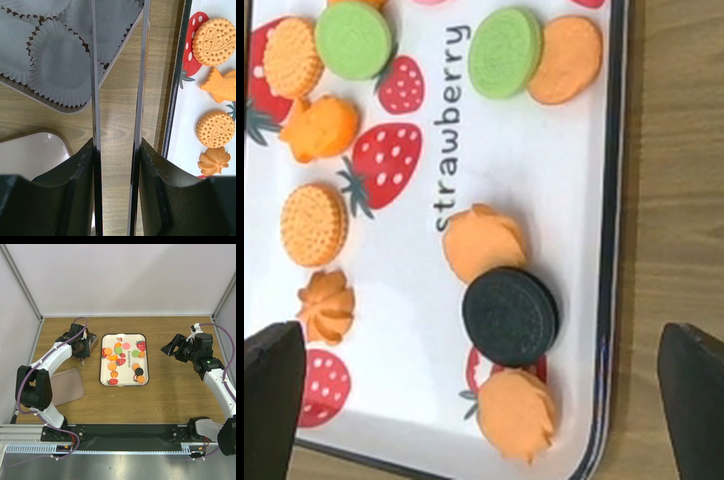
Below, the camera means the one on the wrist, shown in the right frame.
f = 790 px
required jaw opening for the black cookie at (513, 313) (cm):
4.6
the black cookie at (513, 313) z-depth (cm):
35.3
